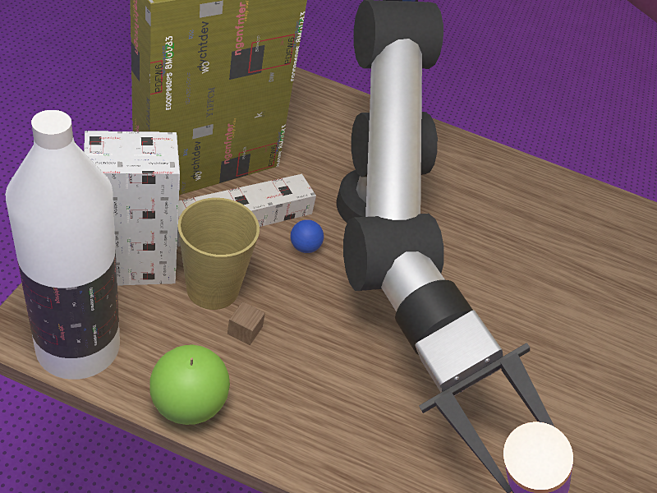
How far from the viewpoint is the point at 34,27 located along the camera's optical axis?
7.901 feet

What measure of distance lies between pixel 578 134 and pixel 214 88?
1.921 m

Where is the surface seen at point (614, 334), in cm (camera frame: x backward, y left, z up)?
(-97.2, -36.9, -11.4)

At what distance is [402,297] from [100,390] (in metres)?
0.331

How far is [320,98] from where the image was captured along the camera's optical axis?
47.18 inches

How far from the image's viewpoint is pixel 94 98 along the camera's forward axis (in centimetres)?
223.1

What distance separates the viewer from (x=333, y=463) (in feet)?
2.571

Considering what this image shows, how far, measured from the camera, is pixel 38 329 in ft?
2.437

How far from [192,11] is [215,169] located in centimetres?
24.8

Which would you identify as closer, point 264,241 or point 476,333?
point 476,333

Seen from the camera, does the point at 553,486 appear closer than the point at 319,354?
Yes

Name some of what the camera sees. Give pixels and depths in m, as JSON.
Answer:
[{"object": "box", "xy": [141, 200], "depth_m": 0.790}, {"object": "cube", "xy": [245, 323], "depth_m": 0.846}]

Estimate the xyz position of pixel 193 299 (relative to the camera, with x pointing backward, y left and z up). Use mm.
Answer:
(-883, 158, -62)

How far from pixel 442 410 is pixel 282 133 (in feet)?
1.544

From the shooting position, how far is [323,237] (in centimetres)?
95.7

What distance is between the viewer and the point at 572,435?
859 millimetres

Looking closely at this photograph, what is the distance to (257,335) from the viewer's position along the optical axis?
2.868ft

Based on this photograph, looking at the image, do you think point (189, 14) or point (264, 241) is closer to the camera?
point (189, 14)
